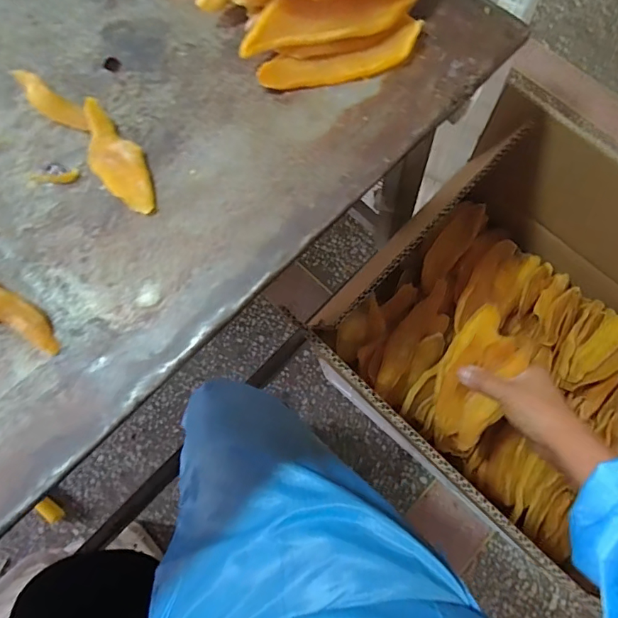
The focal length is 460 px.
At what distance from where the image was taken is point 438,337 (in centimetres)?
58.0

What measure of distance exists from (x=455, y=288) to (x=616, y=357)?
213 millimetres

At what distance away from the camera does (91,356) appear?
12.33 inches

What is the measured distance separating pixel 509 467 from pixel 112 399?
450mm

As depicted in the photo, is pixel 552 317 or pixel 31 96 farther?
pixel 552 317

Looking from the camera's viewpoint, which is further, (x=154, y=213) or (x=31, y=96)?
(x=31, y=96)

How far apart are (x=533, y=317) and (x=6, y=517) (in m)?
0.570

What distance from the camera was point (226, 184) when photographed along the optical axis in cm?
34.1

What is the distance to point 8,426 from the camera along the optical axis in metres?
0.308

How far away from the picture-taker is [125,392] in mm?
303

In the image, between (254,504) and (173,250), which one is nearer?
(173,250)

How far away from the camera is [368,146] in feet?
1.099

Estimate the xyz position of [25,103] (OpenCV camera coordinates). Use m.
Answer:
(-0.220, -0.162, 0.379)

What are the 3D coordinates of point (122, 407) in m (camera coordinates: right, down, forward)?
(-0.116, 0.062, 0.301)

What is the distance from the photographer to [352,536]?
43.9 centimetres

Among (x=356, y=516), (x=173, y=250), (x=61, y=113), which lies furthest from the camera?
(x=356, y=516)

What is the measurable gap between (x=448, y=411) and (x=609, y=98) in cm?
116.0

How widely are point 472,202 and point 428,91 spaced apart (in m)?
0.297

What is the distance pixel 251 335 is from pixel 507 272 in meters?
0.649

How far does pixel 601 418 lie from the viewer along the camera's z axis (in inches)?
21.87

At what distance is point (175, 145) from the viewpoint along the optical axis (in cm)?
35.9

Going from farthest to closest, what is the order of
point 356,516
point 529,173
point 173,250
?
point 529,173
point 356,516
point 173,250

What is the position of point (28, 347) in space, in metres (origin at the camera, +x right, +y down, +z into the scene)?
(-0.185, 0.025, 0.322)
